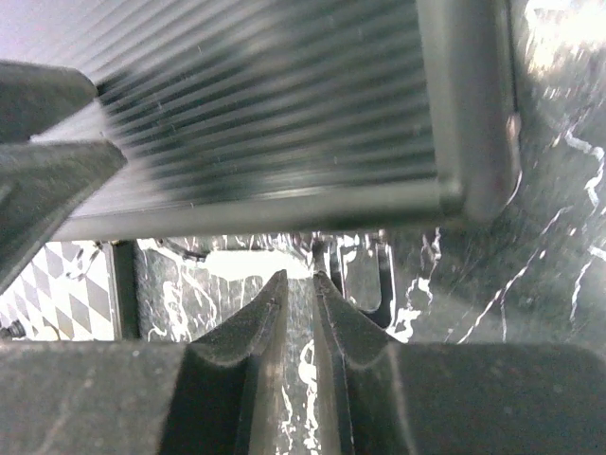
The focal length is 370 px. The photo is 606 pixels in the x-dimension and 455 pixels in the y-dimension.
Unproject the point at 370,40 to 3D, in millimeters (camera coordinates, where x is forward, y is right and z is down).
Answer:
(88, 16, -45)

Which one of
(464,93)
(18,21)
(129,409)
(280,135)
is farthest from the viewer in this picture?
(18,21)

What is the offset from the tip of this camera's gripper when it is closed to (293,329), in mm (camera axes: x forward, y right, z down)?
(76, -5, 40)

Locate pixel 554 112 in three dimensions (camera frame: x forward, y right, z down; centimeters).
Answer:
(12.4, 8.5, -4.0)

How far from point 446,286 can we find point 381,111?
100 millimetres

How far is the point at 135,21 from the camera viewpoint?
132mm

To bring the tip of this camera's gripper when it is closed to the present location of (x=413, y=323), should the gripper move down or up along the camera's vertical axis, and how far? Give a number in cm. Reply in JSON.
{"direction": "down", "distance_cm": 2.5}

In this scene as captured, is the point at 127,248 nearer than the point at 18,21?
No

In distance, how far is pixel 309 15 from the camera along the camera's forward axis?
0.312 feet

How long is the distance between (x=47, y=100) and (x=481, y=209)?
16.5 cm

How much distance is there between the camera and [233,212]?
0.13 meters

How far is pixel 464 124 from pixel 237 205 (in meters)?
0.08

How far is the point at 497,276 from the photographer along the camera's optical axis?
0.15 metres

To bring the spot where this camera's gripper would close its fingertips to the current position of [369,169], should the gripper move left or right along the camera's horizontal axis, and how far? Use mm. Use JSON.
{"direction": "right", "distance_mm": 19}

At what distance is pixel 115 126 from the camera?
15.7cm

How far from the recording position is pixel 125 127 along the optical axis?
0.15 m

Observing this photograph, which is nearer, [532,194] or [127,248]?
[532,194]

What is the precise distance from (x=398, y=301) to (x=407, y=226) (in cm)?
8.8

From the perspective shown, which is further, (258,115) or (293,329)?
(293,329)

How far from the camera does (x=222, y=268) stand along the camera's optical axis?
0.23 metres

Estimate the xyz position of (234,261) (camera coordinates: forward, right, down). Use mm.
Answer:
(221, -41, 18)

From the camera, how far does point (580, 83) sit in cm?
11.8

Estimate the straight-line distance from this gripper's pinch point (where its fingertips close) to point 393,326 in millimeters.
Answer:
64

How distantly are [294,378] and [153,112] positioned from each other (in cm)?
17.7

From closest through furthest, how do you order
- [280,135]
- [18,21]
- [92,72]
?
[280,135]
[92,72]
[18,21]

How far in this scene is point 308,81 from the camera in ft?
0.33

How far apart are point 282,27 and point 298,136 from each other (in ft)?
0.10
